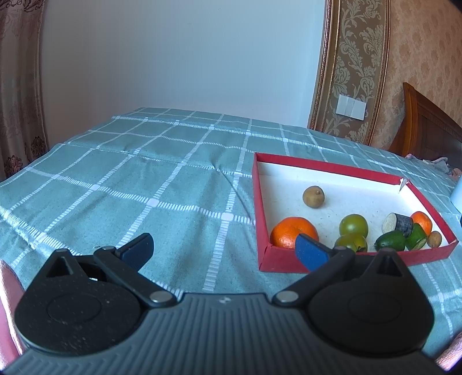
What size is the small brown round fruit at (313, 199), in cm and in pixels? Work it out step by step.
Real size: about 2.8 cm
Edges: (313, 185), (313, 208)
Size in pixels = 208 - 185 = 23 px
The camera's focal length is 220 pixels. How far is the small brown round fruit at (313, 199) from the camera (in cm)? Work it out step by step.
Distance from the camera = focal length * real size / size in pixels = 220 * 2.8 / 23 = 26.8 cm
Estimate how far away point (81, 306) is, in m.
0.046
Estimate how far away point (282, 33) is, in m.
0.687
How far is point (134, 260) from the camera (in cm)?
10.3
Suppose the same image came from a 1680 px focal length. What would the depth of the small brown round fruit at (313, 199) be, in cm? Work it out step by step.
Distance from the camera = focal length * real size / size in pixels = 1680 * 2.8 / 23 = 204.5 cm
